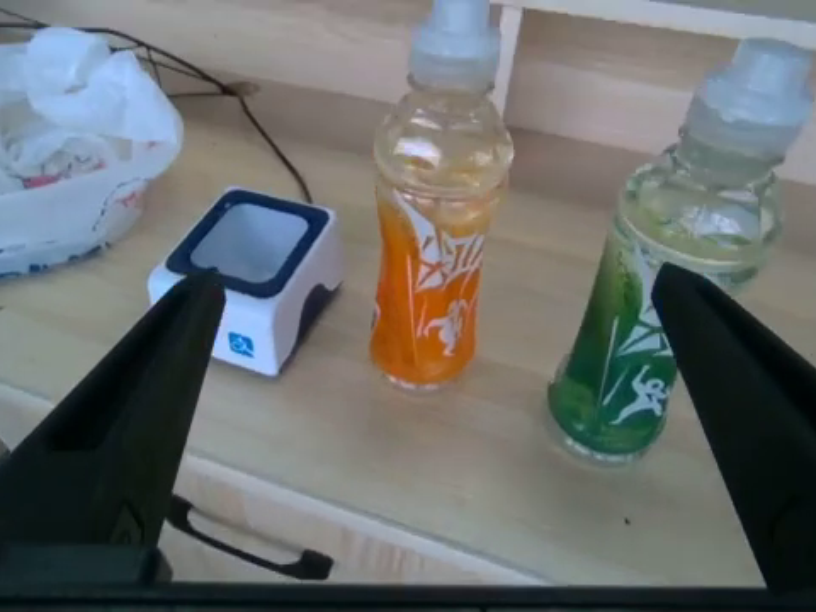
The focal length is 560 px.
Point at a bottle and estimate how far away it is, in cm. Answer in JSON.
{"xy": [697, 221], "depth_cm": 22.1}
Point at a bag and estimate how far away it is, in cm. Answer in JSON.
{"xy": [21, 135], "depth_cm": 57.4}
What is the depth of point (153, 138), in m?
0.473
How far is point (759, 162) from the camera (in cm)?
20.6
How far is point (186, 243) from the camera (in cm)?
37.8
